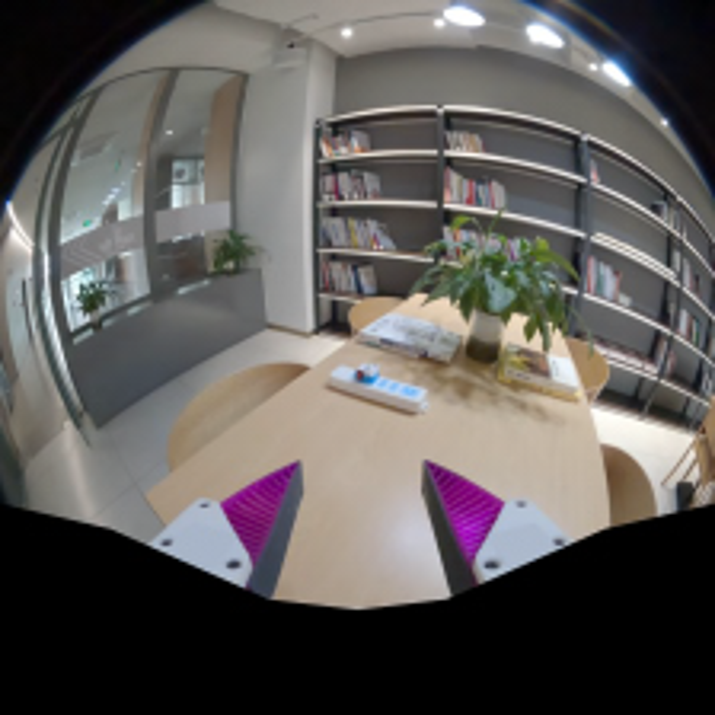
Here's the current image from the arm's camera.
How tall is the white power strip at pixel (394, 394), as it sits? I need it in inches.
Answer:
~1.3 in
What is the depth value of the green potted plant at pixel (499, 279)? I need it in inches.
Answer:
~21.8 in
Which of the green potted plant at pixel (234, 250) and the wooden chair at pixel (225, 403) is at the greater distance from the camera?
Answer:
The green potted plant
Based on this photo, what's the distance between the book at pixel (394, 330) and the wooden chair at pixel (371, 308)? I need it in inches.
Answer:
~17.6 in
